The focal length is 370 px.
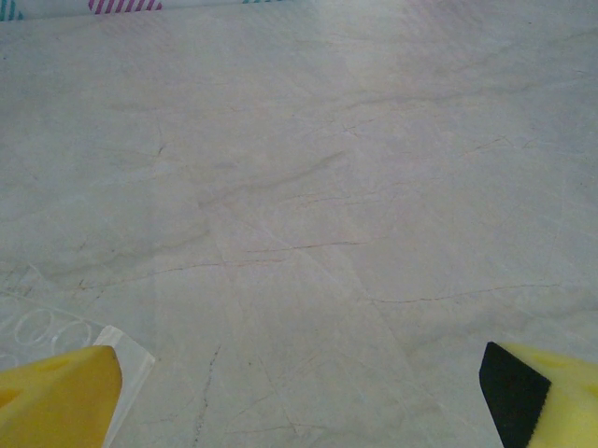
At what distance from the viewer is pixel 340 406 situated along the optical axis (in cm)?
14.3

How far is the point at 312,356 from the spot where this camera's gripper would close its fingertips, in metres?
0.067

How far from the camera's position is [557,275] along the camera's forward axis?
16.7 centimetres

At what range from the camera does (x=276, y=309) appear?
0.171 m

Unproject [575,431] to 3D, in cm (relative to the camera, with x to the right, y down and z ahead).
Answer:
(4.9, 3.6, 6.4)

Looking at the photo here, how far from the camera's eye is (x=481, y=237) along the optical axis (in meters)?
0.183

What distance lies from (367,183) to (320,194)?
0.028 metres

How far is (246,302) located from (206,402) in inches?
1.79

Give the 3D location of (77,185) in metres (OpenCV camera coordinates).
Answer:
(-0.142, -0.026, 0.238)

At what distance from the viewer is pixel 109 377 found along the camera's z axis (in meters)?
0.090

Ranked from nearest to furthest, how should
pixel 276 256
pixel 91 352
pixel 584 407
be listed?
pixel 584 407 < pixel 91 352 < pixel 276 256

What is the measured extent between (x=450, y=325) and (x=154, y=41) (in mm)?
362

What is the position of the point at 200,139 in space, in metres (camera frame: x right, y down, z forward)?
(-0.065, -0.059, 0.254)

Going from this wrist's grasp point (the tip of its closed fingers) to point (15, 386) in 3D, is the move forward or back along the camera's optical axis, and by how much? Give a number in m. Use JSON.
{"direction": "back", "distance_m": 0.023}

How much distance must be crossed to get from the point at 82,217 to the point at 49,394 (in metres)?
0.176

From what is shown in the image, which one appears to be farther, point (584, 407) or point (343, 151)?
point (343, 151)

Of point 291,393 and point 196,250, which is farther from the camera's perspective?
point 196,250

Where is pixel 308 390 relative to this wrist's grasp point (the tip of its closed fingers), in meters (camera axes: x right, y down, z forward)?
(0.004, 0.032, 0.055)

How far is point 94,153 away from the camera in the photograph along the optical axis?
0.844 ft

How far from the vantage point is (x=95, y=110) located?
29.0 cm

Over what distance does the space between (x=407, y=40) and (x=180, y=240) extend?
9.99 inches

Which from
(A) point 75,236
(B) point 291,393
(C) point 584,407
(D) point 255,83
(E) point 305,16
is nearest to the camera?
(C) point 584,407

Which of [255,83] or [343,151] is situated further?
[255,83]

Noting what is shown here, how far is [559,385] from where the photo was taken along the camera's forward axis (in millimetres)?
68

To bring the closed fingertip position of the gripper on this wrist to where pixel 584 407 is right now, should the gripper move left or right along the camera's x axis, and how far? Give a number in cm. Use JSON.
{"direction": "right", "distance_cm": 4.8}

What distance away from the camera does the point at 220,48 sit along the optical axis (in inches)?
13.18

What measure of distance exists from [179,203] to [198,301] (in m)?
0.069
